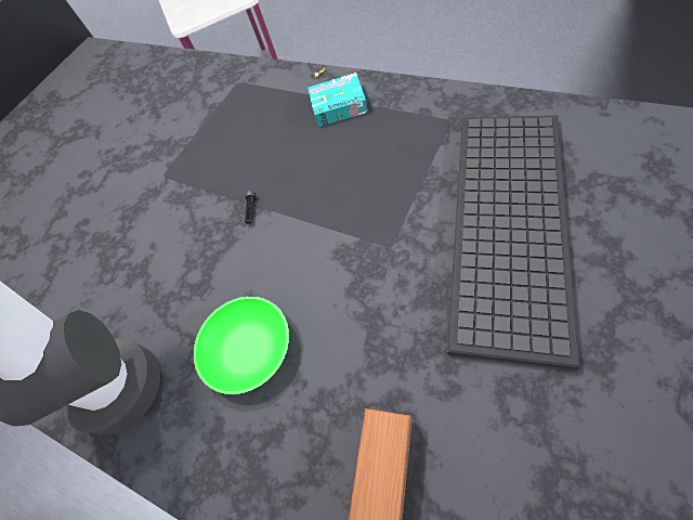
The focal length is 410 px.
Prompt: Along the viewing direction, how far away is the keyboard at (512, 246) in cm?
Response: 48.2

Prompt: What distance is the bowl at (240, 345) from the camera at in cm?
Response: 49.8

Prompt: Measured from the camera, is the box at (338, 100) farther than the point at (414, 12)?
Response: No.

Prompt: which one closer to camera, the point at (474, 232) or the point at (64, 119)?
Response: point at (474, 232)

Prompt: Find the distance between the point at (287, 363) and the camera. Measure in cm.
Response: 48.0

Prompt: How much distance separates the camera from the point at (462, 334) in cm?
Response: 44.2

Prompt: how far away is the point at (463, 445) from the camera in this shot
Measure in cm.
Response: 40.5

